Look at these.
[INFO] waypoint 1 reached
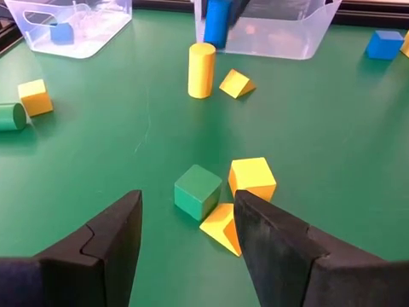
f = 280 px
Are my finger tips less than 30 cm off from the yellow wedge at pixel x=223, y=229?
yes

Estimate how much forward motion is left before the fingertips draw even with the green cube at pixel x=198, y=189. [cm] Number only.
10.5

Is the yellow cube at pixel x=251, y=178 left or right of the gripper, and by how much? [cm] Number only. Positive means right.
+6.0

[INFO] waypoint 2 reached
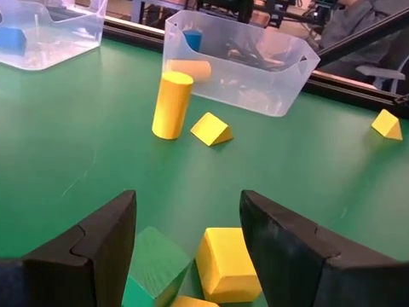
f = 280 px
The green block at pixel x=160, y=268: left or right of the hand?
left

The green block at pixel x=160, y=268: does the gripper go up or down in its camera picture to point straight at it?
down

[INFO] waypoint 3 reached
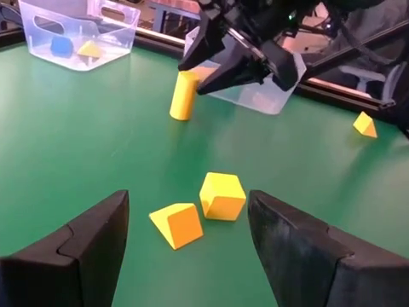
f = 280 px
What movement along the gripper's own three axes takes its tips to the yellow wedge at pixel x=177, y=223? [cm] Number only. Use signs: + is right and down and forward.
(-0.2, +7.0, +9.2)

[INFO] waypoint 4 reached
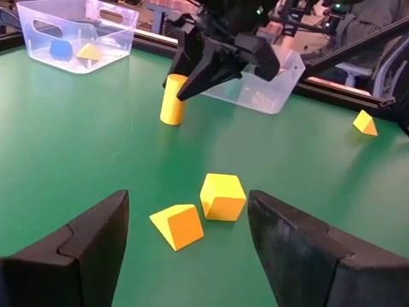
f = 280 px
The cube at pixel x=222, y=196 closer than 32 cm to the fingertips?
yes

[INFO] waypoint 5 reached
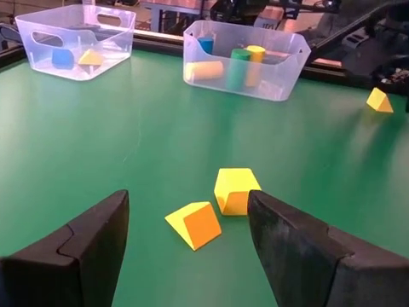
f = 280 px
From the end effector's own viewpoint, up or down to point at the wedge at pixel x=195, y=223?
down

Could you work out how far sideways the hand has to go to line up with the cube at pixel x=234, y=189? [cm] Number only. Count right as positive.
+4.6

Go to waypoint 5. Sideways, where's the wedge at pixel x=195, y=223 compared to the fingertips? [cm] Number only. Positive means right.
+1.2

